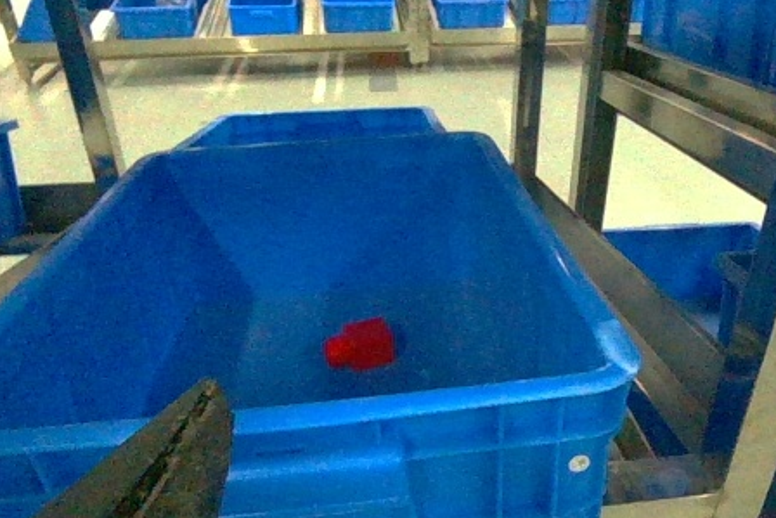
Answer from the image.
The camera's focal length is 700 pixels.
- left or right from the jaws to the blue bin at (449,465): left
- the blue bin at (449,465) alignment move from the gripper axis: left by 0.011m / down by 0.156m
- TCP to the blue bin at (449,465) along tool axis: 0.140m
